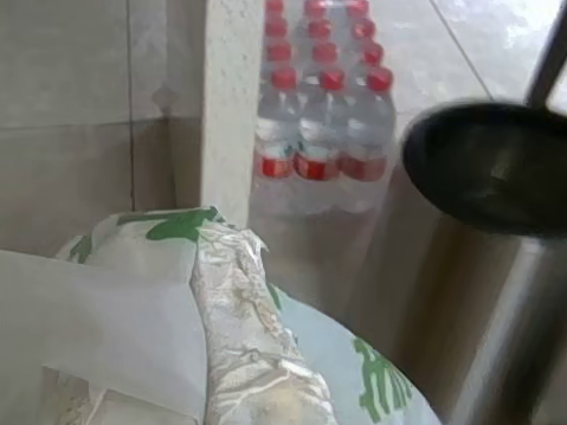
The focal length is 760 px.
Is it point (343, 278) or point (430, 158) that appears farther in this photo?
point (343, 278)

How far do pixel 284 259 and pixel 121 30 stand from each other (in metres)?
0.683

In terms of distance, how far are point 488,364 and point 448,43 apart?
35.48 inches

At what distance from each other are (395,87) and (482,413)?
28.68 inches

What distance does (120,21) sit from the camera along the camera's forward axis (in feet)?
5.014

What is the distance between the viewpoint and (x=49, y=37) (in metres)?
1.470

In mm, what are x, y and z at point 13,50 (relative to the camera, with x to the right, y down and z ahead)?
(-514, -313, 1424)

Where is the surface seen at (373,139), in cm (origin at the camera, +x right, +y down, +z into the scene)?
(11.1, -9.4, 107.6)

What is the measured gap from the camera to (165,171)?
3.906ft

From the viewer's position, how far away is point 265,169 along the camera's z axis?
1.092 meters

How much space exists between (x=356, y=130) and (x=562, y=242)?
42.2 centimetres

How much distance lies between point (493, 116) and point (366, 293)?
21.1cm

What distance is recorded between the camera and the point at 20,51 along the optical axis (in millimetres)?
1419

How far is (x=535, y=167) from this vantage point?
81.6cm

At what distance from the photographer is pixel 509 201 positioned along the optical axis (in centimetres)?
81.0

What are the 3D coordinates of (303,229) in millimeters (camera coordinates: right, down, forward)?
(23, 25, 1118)

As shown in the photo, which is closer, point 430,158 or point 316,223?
point 430,158

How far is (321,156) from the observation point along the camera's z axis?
1.082m

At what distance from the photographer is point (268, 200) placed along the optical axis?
1.125 metres

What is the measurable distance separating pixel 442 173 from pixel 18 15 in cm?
106.1
